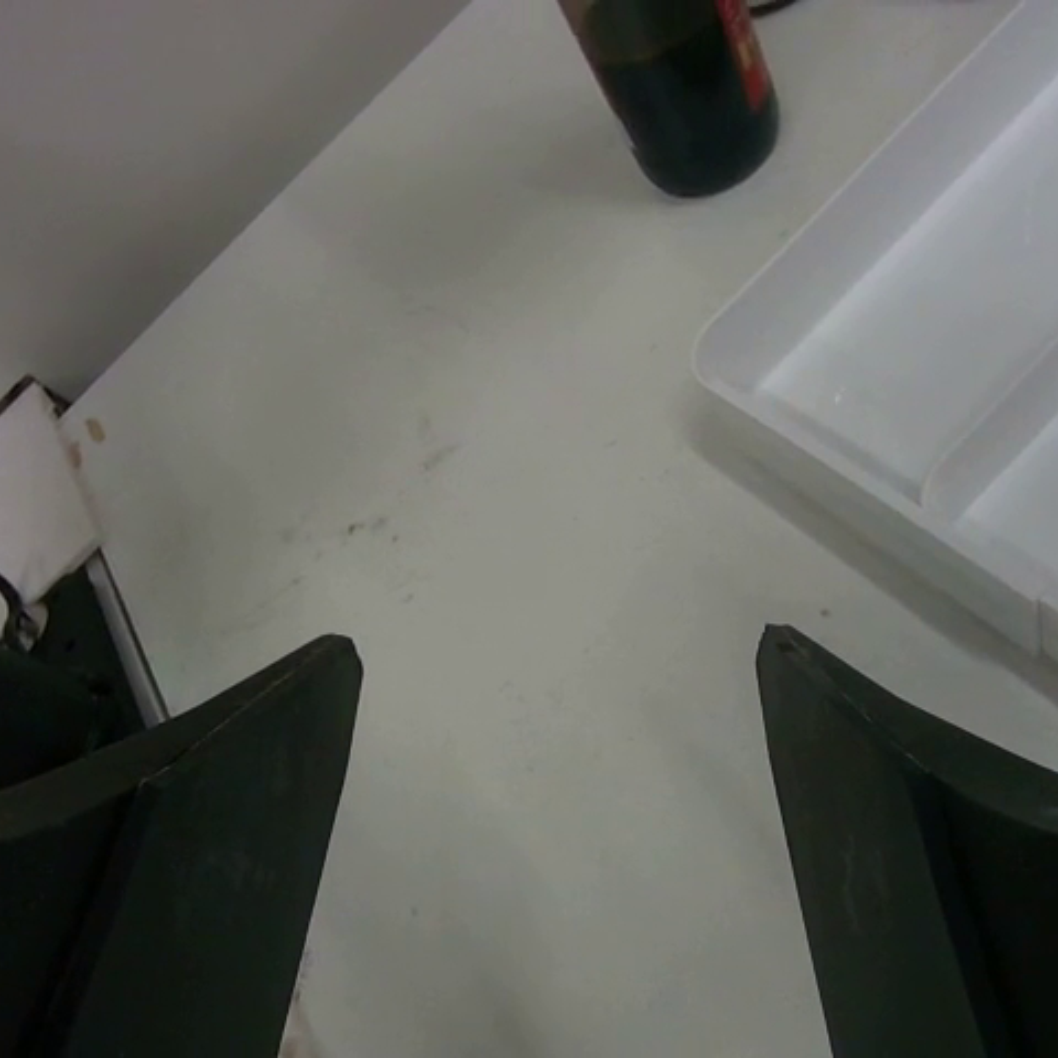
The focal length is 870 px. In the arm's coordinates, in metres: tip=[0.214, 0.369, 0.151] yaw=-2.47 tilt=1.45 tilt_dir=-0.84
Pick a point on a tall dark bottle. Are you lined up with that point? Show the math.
Tall dark bottle: at (677, 65)
Where the gripper would land if lowered straight down: (764, 819)
Error right in the picture ≈ 0.018 m, ignoring height (the point only appears left of the landing spot because of the viewpoint)
Error up in the picture ≈ 0.263 m
Picture right, in the arm's axes = (cos(yaw), sin(yaw)) = (cos(-2.47), sin(-2.47)) = (-0.783, -0.622)
Picture up, in the arm's axes = (-sin(yaw), cos(yaw)) = (0.622, -0.783)
Move = error right × picture right + error up × picture up = 0.018 × (-0.783, -0.622) + 0.263 × (0.622, -0.783) = (0.149, -0.217) m
Target = tip + move = (0.214, 0.369) + (0.149, -0.217) = (0.363, 0.152) m
Length of the move = √(0.149² + (-0.217)²) = 0.263 m
Lined up (within 0.02 m)? 0.263 ≥ 0.02, so no
